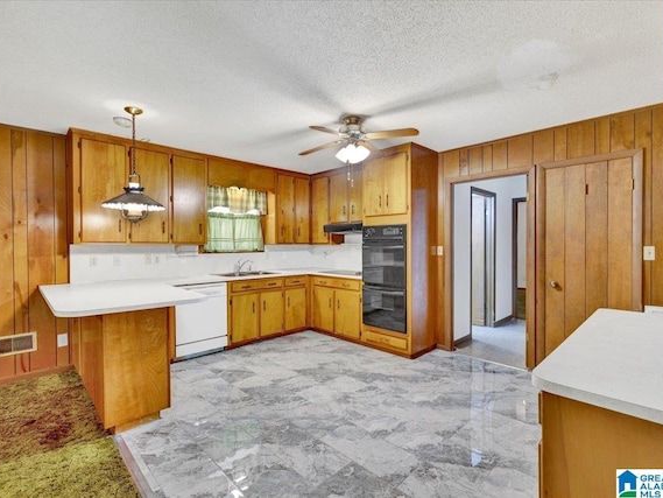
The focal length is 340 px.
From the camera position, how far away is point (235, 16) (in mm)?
1683

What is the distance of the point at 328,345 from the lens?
4.37 meters

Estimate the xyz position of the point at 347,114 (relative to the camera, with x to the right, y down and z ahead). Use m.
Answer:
(0.13, -1.12, 2.90)

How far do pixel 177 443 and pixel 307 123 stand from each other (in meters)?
2.69

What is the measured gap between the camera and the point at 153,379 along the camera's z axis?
8.16ft

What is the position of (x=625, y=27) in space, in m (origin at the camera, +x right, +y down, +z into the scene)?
(1.50, -1.14, 1.83)

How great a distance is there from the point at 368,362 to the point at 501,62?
9.71ft

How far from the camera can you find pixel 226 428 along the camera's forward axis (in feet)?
7.89

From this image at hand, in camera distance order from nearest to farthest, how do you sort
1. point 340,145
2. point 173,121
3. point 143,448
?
point 143,448 < point 173,121 < point 340,145

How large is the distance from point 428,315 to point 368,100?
102 inches

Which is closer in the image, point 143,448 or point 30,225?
point 143,448

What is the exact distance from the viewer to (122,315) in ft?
7.70

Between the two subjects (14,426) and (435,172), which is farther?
(435,172)

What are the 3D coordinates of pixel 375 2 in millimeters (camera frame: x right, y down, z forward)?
(205, -1152, 1626)

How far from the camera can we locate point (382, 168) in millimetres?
4090

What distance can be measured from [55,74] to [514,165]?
3950 millimetres

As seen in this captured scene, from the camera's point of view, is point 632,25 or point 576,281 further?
point 576,281

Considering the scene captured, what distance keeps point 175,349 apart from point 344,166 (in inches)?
125

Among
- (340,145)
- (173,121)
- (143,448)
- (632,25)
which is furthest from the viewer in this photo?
(340,145)

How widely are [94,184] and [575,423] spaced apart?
4005 mm

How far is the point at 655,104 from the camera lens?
9.36 ft

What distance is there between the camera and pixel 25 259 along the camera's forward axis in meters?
3.24

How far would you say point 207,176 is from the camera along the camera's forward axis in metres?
4.24
